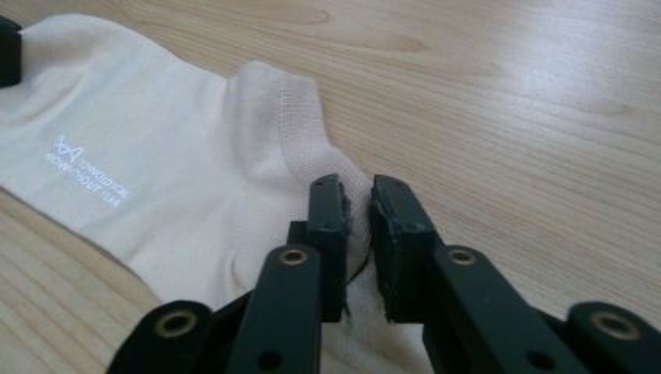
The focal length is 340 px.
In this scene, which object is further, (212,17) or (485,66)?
(212,17)

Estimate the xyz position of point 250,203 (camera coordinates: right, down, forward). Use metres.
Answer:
(-0.023, 0.005, 0.099)

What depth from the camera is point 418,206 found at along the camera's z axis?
0.265ft

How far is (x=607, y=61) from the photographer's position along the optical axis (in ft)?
0.48

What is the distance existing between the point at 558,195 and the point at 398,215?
0.07 meters

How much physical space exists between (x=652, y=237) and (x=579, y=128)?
45mm

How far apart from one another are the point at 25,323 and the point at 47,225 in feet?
0.11

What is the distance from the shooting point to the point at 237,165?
106 millimetres

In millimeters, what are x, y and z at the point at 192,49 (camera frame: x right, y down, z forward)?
(-66, -66, 161)

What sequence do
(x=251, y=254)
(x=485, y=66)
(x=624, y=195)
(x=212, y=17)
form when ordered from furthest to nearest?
(x=212, y=17) > (x=485, y=66) > (x=624, y=195) > (x=251, y=254)

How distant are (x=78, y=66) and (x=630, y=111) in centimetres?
23.2

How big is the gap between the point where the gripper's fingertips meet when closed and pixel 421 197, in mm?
24

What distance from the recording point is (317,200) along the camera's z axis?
8.3 centimetres

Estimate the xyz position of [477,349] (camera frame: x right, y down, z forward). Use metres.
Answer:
(0.022, 0.024, 0.050)

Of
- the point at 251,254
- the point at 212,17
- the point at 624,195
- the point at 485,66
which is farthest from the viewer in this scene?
the point at 212,17

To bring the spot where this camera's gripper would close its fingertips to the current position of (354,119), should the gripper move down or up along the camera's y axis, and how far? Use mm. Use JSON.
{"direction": "up", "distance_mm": 34}

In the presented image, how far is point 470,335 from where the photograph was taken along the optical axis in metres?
0.05

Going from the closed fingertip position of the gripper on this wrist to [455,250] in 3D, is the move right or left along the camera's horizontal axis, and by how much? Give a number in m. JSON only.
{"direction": "right", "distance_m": 0.018}

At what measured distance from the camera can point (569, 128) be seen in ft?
0.42

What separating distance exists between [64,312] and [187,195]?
54mm

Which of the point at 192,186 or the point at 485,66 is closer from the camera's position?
the point at 192,186

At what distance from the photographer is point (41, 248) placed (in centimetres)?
11.5

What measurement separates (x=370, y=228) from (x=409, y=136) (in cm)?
5.3

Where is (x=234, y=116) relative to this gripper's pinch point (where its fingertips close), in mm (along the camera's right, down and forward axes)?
(-42, -31, 7)

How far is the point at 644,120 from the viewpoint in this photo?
12.9 cm

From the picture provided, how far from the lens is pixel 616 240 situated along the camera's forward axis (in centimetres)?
10.7
